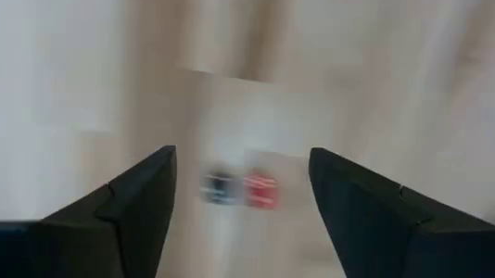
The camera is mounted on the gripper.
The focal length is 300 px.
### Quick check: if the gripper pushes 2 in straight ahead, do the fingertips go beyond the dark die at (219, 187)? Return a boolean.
False

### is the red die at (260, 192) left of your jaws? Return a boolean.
False

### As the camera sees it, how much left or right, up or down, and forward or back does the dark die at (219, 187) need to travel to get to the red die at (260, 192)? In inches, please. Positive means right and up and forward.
1.0, -0.1, -0.1

